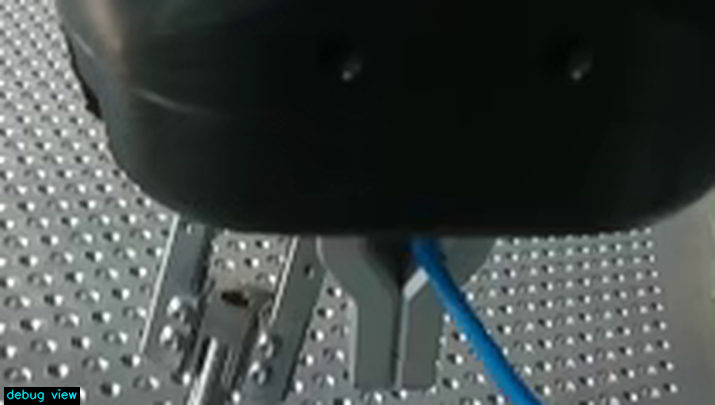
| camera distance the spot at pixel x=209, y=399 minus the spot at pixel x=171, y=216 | -270 mm |
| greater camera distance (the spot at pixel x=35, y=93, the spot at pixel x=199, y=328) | the spot at pixel x=35, y=93 |
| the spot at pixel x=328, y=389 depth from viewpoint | 397 mm |
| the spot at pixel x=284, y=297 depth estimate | 201 mm |
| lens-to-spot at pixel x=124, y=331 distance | 393 mm |
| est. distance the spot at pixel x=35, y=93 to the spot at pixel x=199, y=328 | 393 mm |
